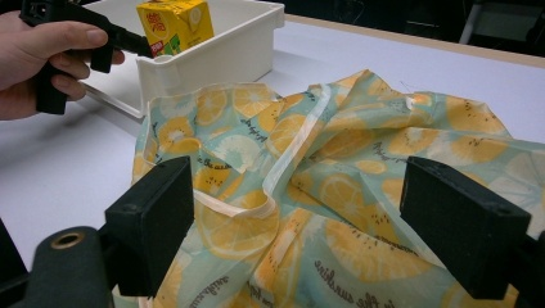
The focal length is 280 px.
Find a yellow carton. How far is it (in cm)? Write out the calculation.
Position in the image: (176, 22)
Edges: (146, 32), (209, 14)
Size in pixels = sqrt((209 - 146)**2 + (32 - 14)**2) = 66 px
True size ~ 7.3 cm
Distance from the camera = focal length * true size / size in pixels = 280 * 7.3 / 66 = 31.0 cm
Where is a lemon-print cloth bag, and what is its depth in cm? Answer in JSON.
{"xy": [300, 240], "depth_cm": 13.1}
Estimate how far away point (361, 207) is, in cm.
16.3
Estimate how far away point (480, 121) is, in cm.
19.7
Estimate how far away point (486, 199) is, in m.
0.067
